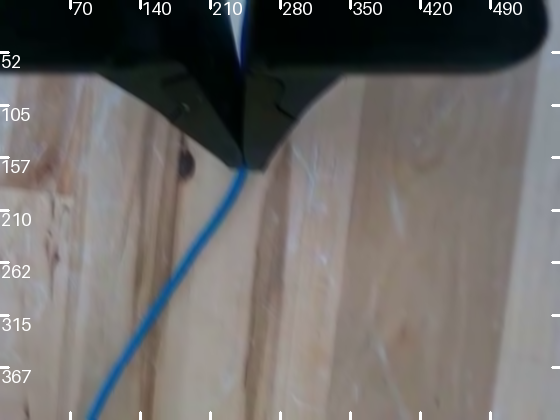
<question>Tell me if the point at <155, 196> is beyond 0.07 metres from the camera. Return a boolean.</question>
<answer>true</answer>
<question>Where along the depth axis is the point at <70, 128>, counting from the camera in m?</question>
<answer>around 0.12 metres</answer>
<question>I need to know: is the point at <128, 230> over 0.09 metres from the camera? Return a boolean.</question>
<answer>true</answer>
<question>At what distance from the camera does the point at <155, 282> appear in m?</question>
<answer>around 0.11 metres</answer>
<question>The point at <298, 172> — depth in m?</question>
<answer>around 0.11 metres</answer>
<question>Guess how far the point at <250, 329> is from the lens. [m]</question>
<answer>around 0.11 metres</answer>
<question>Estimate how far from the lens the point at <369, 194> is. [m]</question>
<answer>around 0.10 metres</answer>
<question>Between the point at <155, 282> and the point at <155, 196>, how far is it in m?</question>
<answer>around 0.03 metres</answer>
